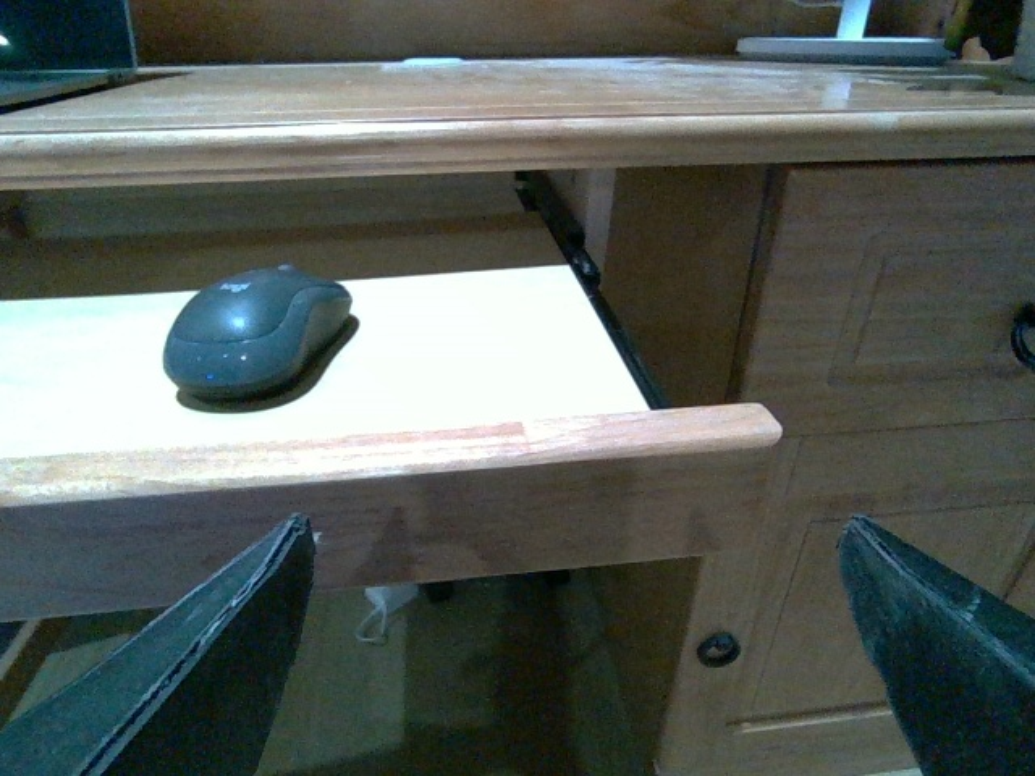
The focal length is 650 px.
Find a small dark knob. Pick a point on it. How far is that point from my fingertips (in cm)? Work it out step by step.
Where the fingertips would meet: at (568, 540), depth ~ 10.0 cm
Small dark knob: at (720, 647), depth ~ 60.3 cm
Ahead = object depth - fingertip depth = 60.3 - 10.0 = 50.3 cm
Right of the fingertips ~ 18.3 cm
Down from the fingertips ~ 21.5 cm
Total distance = sqrt(ahead**2 + right**2 + down**2) = sqrt(50.3**2 + 18.3**2 + 21.5**2) = 57.7 cm
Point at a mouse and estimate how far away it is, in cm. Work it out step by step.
Location: (249, 332)
Edges: (207, 288), (301, 373)
Size in pixels = sqrt((301 - 207)**2 + (373 - 288)**2) = 127 px
Actual size ~ 5.1 cm
Depth = focal length * actual size / size in pixels = 650 * 5.1 / 127 = 26.1 cm
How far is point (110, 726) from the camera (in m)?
0.060
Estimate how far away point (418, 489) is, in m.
0.190
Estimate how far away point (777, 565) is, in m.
0.555
